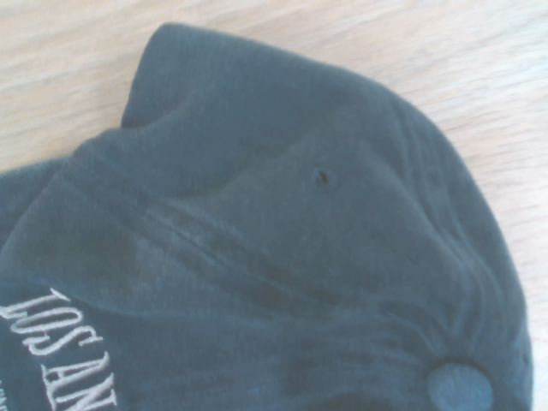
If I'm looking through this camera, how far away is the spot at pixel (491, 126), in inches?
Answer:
8.1 inches.
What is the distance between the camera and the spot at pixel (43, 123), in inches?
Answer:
7.8 inches.
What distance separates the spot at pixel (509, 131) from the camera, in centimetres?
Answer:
20.5 centimetres.
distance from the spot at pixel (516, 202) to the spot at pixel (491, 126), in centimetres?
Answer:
3.2 centimetres.
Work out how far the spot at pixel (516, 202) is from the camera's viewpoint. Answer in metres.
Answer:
0.206 metres.
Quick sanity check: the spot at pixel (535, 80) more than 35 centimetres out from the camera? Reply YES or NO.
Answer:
NO.
